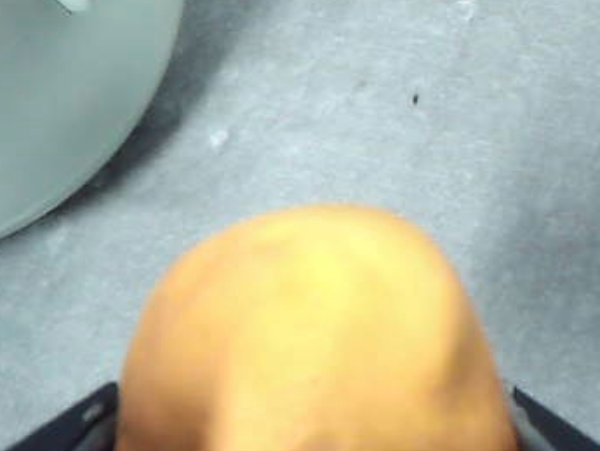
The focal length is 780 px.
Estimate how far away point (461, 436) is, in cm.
9.6
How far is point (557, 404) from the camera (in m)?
0.299
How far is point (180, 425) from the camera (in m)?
0.094
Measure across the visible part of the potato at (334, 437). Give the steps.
Actual span: about 5.4 cm
Endpoints: (117, 437), (515, 437)
Span in pixels = 515 - 117 = 398 px
